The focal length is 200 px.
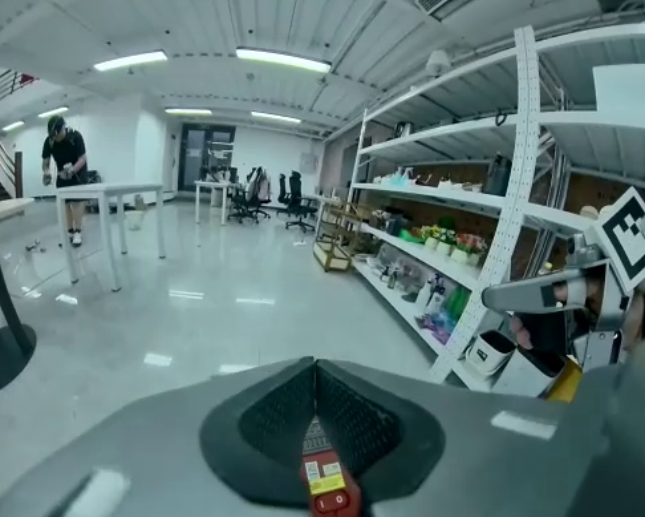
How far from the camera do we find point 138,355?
0.70 m

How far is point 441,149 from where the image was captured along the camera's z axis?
4.761 feet

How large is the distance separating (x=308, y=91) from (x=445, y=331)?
14.774 feet

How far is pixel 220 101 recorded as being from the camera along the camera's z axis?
372.3 cm

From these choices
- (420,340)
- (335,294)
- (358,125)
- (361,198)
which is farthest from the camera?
(358,125)

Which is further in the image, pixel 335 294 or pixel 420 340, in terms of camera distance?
pixel 335 294

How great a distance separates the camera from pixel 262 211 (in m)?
4.73

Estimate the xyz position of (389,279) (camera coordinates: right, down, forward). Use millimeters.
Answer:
(571, 179, 1657)

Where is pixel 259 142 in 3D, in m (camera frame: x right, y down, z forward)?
(-1.771, -3.330, 5.122)

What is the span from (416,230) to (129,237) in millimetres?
3469

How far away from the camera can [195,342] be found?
91.3cm

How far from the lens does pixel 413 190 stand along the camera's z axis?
1.35 metres

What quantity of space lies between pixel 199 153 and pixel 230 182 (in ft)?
8.43

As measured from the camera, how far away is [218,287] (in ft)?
4.81

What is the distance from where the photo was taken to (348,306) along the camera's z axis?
1602 millimetres

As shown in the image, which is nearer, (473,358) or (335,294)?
(473,358)

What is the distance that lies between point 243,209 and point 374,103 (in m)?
3.37
